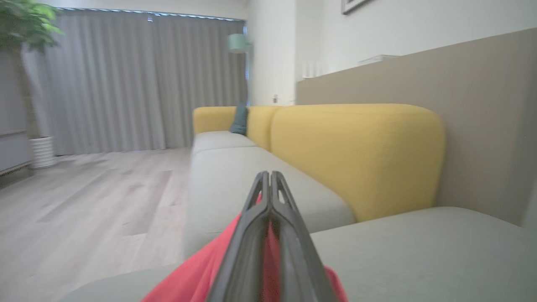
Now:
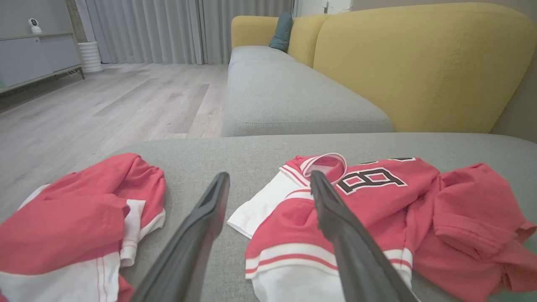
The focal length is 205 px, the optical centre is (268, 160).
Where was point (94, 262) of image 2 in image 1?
out of view
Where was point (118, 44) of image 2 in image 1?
[75, 136]
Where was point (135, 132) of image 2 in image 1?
[86, 238]
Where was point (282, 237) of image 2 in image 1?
out of view
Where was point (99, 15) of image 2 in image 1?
[58, 111]
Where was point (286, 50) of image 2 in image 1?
[245, 134]
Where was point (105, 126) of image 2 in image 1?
[50, 235]
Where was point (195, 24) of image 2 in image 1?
[158, 114]
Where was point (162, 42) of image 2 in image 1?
[124, 132]
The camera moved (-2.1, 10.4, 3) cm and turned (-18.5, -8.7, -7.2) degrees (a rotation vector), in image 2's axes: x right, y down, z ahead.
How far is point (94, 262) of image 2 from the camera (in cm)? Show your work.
Match in image 1: out of view, so can't triangulate
Estimated depth: about 17.2 cm
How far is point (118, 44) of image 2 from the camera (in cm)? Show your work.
Match in image 1: (75, 136)
Lens distortion: too large to triangulate
Estimated depth: about 307.7 cm
